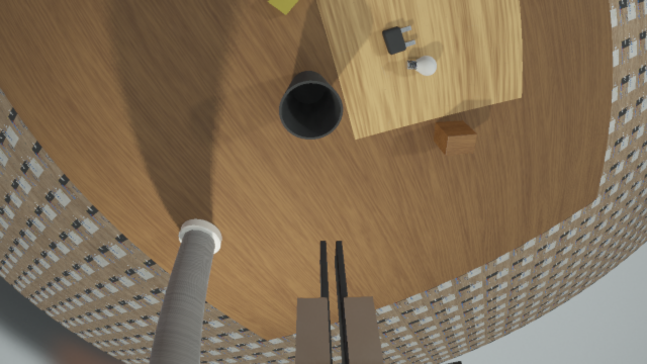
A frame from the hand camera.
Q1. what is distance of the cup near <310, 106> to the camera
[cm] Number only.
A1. 41.9

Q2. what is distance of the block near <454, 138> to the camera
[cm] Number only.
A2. 42.3

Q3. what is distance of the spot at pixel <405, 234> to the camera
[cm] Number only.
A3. 61.5

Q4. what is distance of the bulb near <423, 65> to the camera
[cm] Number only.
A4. 37.9

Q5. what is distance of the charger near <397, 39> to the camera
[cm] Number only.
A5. 36.7

